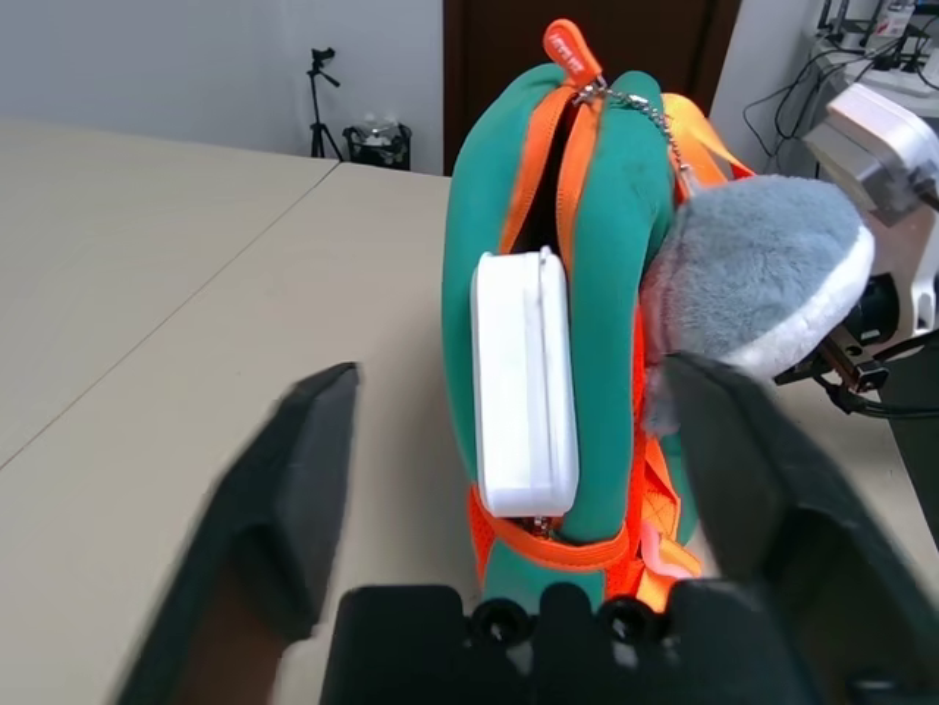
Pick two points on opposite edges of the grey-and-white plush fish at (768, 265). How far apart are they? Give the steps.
Real size ≈ 7.9 cm
Edges: (646, 328), (862, 217)
Size in the image = √((862 − 646)² + (328 − 217)²) = 243 px
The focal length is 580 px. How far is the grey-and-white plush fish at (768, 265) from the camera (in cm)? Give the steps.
Depth = focal length × real size / size in the image = 580 × 7.9 / 243 = 18.9 cm
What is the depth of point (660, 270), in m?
0.21
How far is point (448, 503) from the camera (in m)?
0.37
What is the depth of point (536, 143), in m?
0.21
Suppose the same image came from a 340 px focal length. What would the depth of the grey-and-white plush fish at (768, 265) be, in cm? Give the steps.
Depth = focal length × real size / size in the image = 340 × 7.9 / 243 = 11.1 cm
